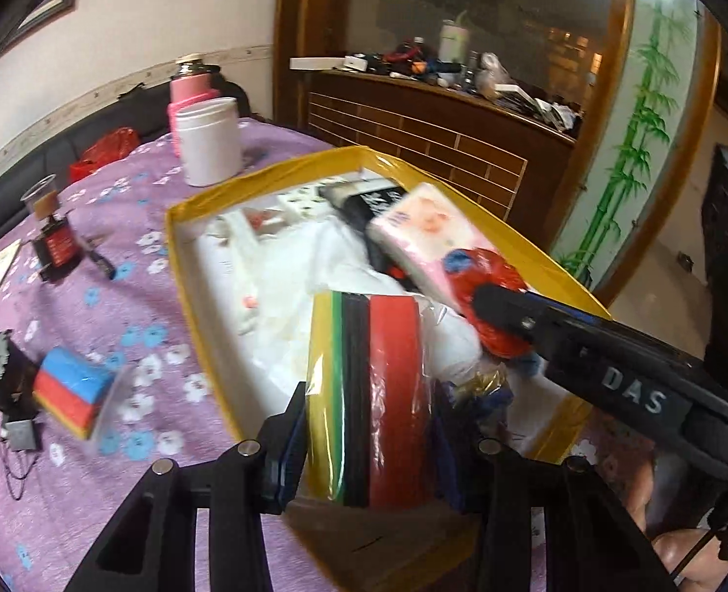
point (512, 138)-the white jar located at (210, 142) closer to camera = The white jar located at (210, 142)
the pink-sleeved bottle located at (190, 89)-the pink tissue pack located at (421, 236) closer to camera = The pink tissue pack
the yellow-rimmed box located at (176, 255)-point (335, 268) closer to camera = Point (335, 268)
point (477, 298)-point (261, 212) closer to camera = Point (477, 298)
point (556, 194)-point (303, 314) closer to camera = Point (303, 314)
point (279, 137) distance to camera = 430 mm
